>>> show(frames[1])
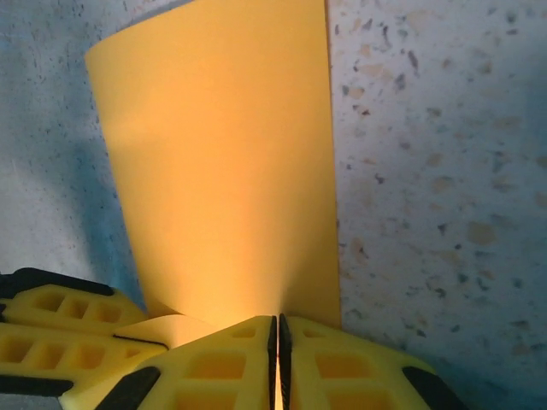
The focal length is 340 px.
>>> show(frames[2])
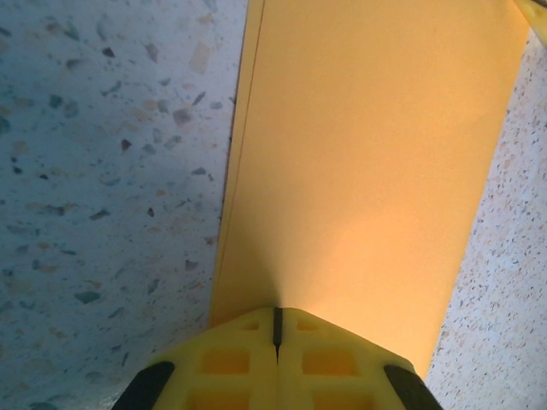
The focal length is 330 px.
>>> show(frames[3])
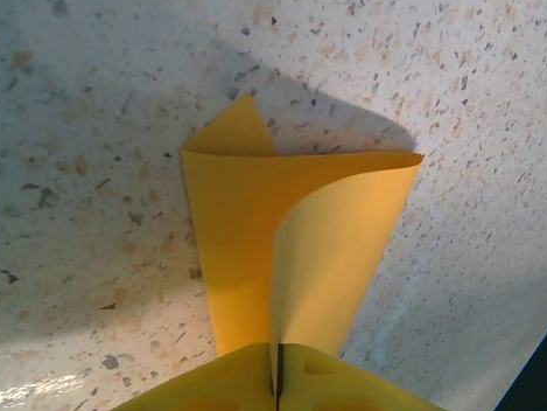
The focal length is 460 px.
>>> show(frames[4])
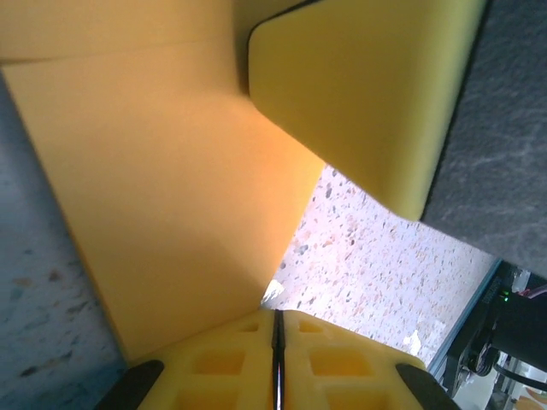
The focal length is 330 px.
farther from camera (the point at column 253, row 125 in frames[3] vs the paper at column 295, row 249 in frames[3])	The paper at column 295, row 249 in frames[3].
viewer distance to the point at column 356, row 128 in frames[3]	11.5 cm.
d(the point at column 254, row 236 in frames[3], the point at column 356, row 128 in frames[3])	3.8 cm.
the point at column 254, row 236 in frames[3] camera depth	10.3 cm.
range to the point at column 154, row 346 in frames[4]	6.8 cm.
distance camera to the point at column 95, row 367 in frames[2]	7.2 cm.
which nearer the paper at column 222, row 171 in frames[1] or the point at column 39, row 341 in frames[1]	The paper at column 222, row 171 in frames[1].
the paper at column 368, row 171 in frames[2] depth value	9.4 cm.
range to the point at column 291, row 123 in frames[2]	7.7 cm.
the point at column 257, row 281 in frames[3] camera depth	11.0 cm.
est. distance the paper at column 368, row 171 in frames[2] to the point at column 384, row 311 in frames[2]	5.6 cm.
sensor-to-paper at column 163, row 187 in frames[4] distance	6.0 cm.
